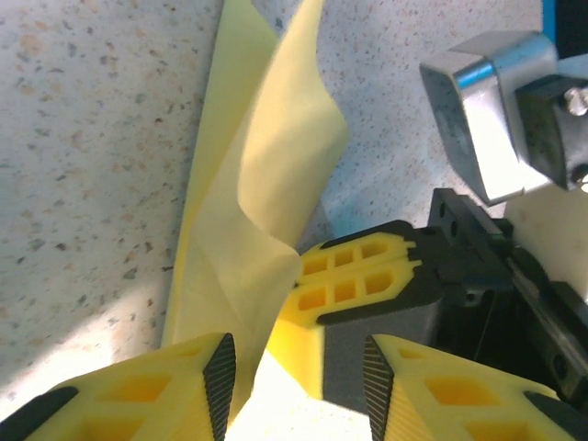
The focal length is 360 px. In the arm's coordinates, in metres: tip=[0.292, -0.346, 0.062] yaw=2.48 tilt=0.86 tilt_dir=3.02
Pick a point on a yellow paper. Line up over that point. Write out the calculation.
Yellow paper: at (272, 133)
Spot straight below the gripper: (209, 311)
Gap right in the image: about 0.031 m
Gap up in the image: about 0.065 m
Image right, in the arm's axes = (cos(yaw), sin(yaw)) = (cos(2.48), sin(2.48)) = (-0.789, 0.614)
Image up, in the arm's axes = (-sin(yaw), cos(yaw)) = (-0.614, -0.789)
Move = gap right * image right + gap up * image up = 0.031 * (-0.789, 0.614) + 0.065 * (-0.614, -0.789) = (-0.064, -0.032) m
Goal = tip + move = (0.292, -0.346) + (-0.064, -0.032) = (0.228, -0.378) m
Length of the move = sqrt((-0.064)^2 + (-0.032)^2) = 0.072 m
Already lined up (within 0.02 m)? 0.072 >= 0.02, so no
